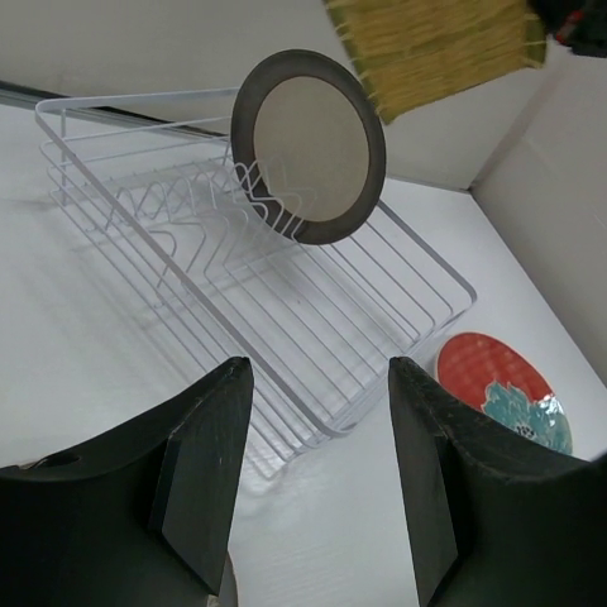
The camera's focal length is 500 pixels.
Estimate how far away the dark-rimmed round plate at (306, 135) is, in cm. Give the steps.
True size ~ 21.1 cm
Opposite edges: (260, 63), (355, 230)
Size in the image = sqrt((355 - 260)**2 + (230 - 63)**2) = 192 px
Depth = focal length * true size / size in the image = 500 * 21.1 / 192 = 54.9 cm
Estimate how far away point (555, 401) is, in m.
0.684
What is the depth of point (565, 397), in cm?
74.2
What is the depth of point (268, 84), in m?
0.551
